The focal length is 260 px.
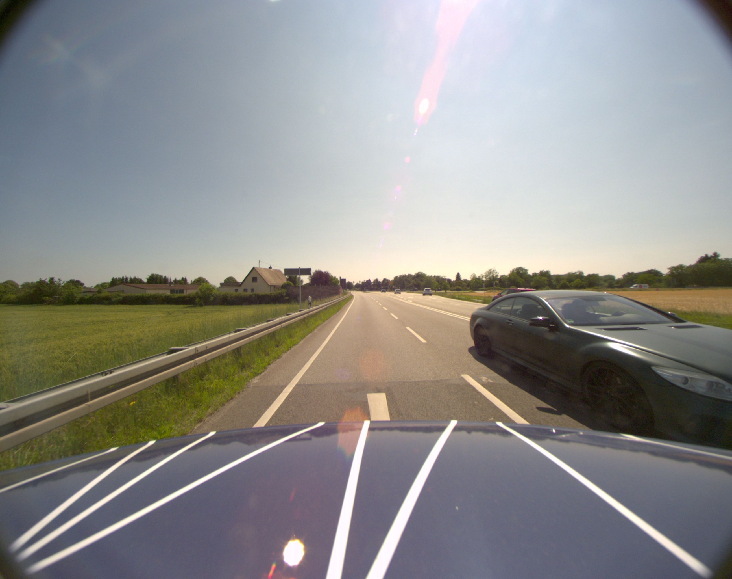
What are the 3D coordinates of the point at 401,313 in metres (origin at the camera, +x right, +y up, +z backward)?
(2.35, -1.42, -17.62)

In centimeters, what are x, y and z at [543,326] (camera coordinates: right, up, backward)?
(299, -58, -436)

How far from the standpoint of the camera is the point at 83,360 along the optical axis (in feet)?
26.9

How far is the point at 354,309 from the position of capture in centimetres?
2222

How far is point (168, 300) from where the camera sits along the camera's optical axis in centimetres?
4792

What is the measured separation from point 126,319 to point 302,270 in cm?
2201

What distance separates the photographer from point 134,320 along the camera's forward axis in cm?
2359

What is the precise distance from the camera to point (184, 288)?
68.9 meters

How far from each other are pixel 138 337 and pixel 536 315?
1596 centimetres

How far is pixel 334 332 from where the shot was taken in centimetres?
1044

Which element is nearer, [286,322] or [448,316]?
[286,322]

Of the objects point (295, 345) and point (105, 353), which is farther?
point (105, 353)

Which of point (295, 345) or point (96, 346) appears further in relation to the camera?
point (96, 346)

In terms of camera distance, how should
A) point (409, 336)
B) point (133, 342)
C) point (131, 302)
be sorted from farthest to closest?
point (131, 302), point (133, 342), point (409, 336)

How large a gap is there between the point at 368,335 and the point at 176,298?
5136cm

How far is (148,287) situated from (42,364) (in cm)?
6789

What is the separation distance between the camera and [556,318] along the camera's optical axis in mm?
5004

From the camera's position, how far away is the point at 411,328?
428 inches

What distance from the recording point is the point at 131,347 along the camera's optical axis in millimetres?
10083

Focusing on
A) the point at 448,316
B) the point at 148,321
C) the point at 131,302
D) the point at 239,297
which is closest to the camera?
the point at 448,316

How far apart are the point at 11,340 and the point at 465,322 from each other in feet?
76.5

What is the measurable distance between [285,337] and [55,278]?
84788mm

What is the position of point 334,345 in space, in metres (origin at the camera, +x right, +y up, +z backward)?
(-1.01, -1.64, -7.95)
